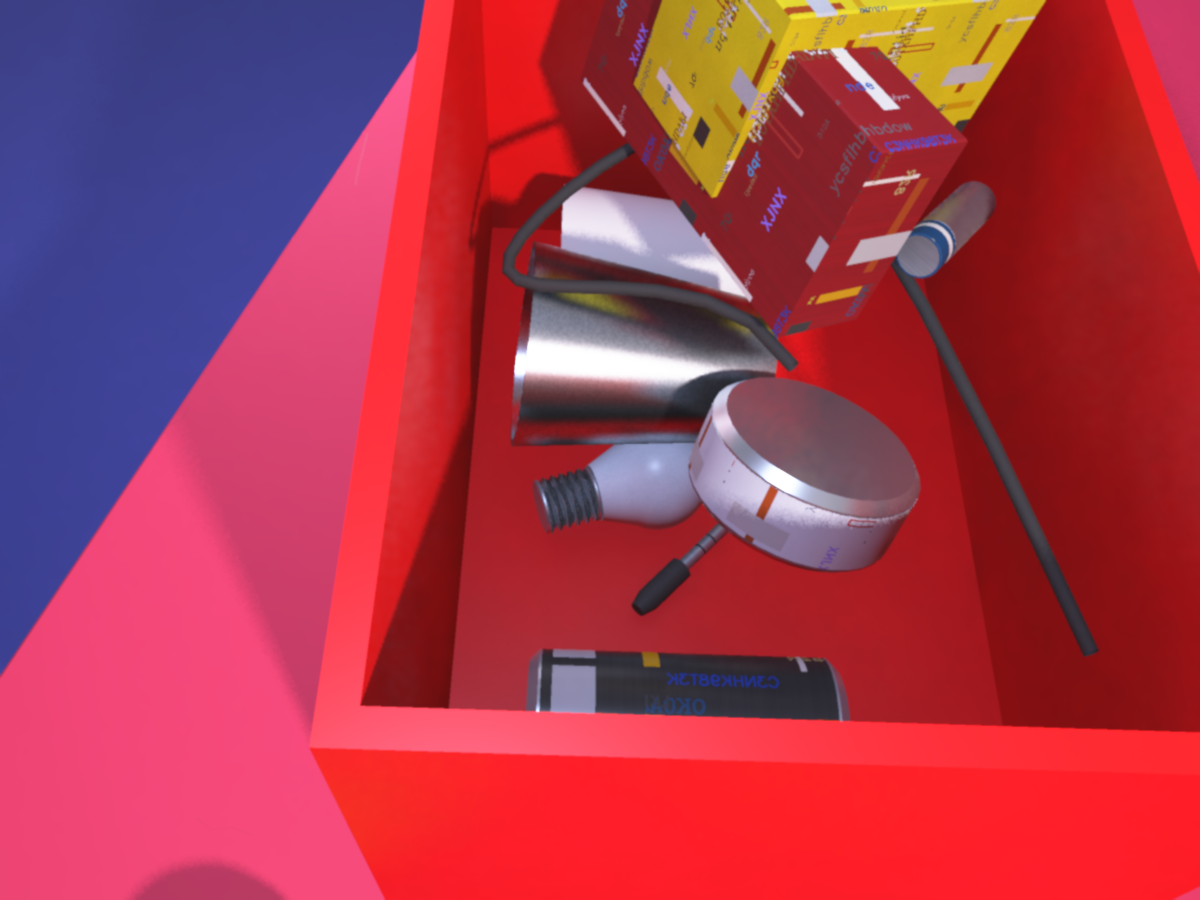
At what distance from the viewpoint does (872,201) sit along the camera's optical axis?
0.386 m

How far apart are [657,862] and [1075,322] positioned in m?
0.258

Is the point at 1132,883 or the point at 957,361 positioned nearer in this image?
the point at 1132,883

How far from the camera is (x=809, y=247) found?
40.3cm

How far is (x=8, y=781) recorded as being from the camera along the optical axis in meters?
0.478

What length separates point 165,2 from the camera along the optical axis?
6.233 feet

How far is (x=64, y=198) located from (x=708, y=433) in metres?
1.498

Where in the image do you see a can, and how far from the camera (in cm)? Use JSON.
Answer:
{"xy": [802, 475], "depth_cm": 41.7}

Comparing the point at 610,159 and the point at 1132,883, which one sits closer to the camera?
the point at 1132,883

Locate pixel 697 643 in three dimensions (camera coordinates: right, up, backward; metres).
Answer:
(0.043, -0.086, -0.522)

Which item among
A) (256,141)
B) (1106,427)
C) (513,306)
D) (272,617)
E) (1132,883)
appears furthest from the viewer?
(256,141)

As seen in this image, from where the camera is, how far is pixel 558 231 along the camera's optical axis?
0.652 metres

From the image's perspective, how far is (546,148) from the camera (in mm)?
602

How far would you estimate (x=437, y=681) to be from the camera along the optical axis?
1.472 feet

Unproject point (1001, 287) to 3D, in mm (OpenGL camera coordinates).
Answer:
(181, 73, -528)

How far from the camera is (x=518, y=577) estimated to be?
1.756ft

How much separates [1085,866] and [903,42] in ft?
0.913

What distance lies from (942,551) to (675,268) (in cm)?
18.5

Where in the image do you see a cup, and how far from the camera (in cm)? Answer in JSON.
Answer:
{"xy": [623, 358], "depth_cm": 46.7}
